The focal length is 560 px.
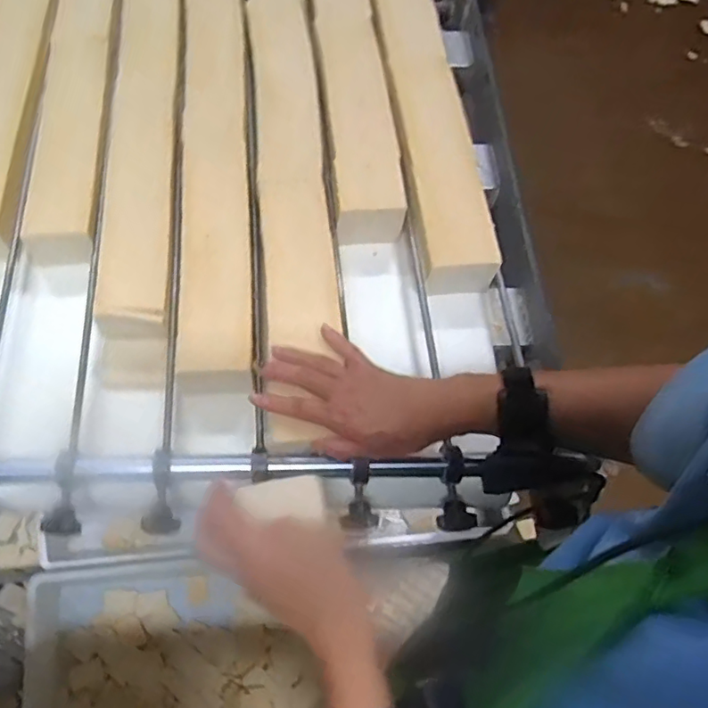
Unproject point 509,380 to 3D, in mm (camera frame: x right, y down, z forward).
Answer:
(121, 27, 475)

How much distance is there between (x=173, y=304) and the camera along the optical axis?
59.0cm

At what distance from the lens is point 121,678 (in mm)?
1048

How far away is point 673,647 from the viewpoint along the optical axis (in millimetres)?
223

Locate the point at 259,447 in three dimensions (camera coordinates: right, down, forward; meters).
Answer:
(-0.096, 0.095, 0.535)

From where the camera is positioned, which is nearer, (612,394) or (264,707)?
(612,394)

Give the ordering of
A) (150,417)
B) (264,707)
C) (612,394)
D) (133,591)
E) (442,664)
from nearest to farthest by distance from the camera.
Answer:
(612,394), (442,664), (150,417), (264,707), (133,591)

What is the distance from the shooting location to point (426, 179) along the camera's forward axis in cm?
71.4

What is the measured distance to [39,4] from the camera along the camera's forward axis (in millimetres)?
828

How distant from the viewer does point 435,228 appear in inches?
26.49

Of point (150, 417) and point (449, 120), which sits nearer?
point (150, 417)

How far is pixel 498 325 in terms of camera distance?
688mm

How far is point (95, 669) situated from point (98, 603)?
0.146 metres

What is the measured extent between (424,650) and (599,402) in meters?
0.293

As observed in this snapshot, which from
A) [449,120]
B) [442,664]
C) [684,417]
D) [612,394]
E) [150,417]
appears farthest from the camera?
[449,120]

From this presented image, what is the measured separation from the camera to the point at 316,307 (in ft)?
1.939

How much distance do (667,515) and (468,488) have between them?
0.312 m

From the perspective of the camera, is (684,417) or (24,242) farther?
(24,242)

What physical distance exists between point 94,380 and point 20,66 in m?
0.480

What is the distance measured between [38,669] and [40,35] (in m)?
1.179

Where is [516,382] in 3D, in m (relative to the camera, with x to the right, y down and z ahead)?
(0.126, 0.029, 0.472)

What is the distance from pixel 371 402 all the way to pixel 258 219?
28.1 centimetres

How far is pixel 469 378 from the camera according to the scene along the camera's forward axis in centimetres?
49.6
